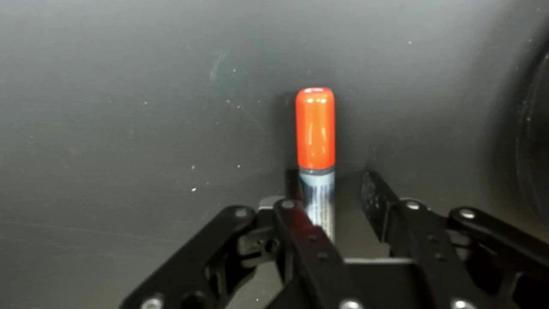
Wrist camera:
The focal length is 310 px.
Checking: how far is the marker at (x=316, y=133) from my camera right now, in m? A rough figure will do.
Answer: 0.14 m
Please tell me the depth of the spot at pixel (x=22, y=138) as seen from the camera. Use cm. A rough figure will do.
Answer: 16 cm
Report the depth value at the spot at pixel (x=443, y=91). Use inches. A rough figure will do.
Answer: 6 in
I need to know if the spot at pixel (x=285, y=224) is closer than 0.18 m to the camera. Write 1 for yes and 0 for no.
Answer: 1
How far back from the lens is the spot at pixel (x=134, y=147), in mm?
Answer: 162 mm
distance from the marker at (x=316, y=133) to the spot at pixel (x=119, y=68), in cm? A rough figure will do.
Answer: 10 cm
